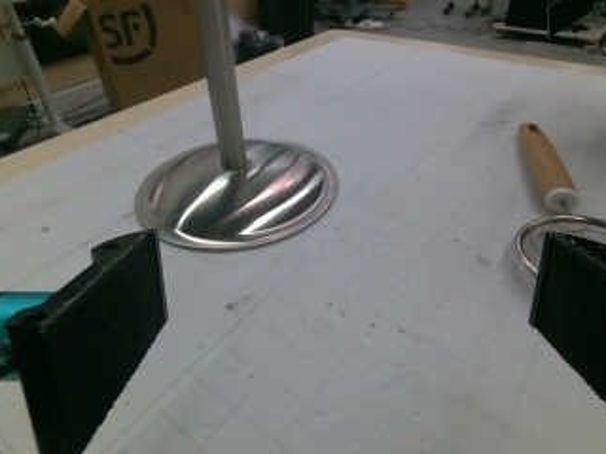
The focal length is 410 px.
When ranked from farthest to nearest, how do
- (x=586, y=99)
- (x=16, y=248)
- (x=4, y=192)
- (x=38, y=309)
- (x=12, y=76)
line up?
(x=12, y=76)
(x=586, y=99)
(x=4, y=192)
(x=16, y=248)
(x=38, y=309)

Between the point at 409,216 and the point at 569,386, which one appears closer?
the point at 569,386

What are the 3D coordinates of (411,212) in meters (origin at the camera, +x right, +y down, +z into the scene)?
(0.074, -0.010, 0.278)

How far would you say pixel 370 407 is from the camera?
0.567ft

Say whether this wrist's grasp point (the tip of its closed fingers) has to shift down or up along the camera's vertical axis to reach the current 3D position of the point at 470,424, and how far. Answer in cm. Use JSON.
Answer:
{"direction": "down", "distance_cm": 7.3}

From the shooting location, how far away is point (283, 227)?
0.871 feet

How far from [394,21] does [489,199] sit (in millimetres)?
3501

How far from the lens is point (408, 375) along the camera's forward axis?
0.184 m

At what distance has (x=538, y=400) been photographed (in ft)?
0.564

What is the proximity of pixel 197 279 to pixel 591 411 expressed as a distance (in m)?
0.198

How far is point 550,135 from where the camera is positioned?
1.183 ft

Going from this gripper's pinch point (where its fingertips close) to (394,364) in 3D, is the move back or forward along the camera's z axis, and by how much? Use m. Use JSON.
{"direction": "forward", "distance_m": 0.075}

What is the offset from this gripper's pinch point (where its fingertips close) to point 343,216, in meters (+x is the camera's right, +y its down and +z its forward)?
(0.017, -0.014, 0.164)

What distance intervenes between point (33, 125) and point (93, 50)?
0.516m

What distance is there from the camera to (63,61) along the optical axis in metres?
2.228

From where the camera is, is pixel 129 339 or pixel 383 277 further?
pixel 383 277

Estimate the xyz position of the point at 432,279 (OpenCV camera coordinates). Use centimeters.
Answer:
(7.3, 2.9, 22.9)

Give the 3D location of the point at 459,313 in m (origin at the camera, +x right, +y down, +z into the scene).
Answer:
(0.080, 0.044, 0.210)

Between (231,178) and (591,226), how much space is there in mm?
242

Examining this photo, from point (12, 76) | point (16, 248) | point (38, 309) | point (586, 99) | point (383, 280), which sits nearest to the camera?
point (38, 309)

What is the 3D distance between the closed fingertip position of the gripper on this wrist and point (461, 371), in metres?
0.110

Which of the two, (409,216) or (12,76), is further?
(12,76)

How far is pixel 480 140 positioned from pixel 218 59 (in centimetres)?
23.3

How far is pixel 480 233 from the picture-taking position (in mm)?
259

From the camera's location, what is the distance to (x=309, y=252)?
25.1 cm

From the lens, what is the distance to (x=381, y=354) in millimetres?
193
